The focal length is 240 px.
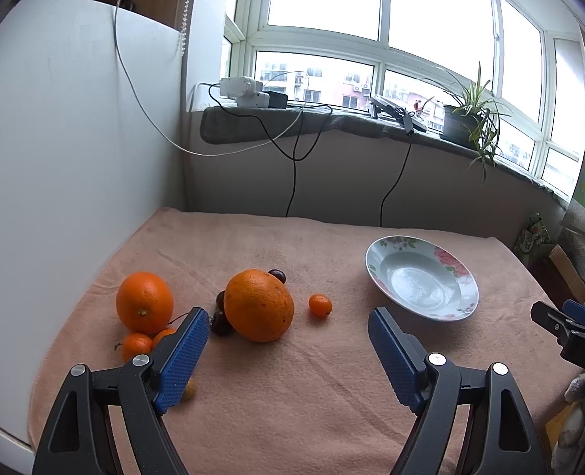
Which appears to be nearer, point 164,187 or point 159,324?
point 159,324

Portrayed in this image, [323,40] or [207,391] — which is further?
[323,40]

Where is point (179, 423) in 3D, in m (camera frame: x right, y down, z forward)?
(-0.093, 0.152, 0.139)

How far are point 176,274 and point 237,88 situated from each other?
44.7cm

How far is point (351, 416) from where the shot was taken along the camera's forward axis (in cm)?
16.1

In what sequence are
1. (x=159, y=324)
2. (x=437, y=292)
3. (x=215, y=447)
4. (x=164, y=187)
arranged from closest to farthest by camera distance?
(x=215, y=447) → (x=159, y=324) → (x=437, y=292) → (x=164, y=187)

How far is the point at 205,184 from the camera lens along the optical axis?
0.563 metres

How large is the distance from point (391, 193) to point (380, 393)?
49.0 cm

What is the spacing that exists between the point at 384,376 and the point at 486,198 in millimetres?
696

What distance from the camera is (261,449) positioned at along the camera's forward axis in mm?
131

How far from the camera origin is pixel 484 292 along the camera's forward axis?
30.7 cm

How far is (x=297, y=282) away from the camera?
309 mm

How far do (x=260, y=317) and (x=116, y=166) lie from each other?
30.4 centimetres

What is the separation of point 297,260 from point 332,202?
27.2 cm

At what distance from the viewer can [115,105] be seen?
0.792 ft

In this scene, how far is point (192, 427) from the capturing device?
5.47 inches

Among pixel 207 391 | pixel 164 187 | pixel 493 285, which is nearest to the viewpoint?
pixel 207 391

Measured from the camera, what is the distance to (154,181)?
0.410 metres

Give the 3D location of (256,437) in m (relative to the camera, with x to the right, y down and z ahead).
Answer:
(-0.027, 0.156, 0.140)

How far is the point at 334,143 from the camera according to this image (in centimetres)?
51.1

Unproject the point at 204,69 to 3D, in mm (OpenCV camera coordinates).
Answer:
(-238, -465, 517)

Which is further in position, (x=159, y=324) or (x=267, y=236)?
(x=267, y=236)

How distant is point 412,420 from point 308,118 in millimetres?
546
